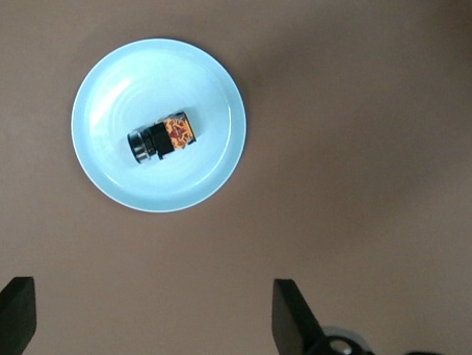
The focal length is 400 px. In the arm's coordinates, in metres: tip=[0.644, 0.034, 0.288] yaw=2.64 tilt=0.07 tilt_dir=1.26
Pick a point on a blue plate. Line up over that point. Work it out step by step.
Blue plate: pixel (150, 80)
Where the gripper would land: (167, 162)
Offset right in the image ≈ -0.016 m
Offset up in the image ≈ 0.089 m
Image right, in the arm's axes = (cos(yaw), sin(yaw)) = (cos(2.64), sin(2.64)) = (-0.877, 0.481)
Image up, in the arm's axes = (-sin(yaw), cos(yaw)) = (-0.481, -0.877)
Move = offset right × image right + offset up × image up = -0.016 × (-0.877, 0.481) + 0.089 × (-0.481, -0.877) = (-0.029, -0.086) m
Goal = tip + move = (0.644, 0.034) + (-0.029, -0.086) = (0.615, -0.052) m
Length of the move = √((-0.029)² + (-0.086)²) = 0.091 m
Already lined up (within 0.02 m)? 0.091 ≥ 0.02, so no
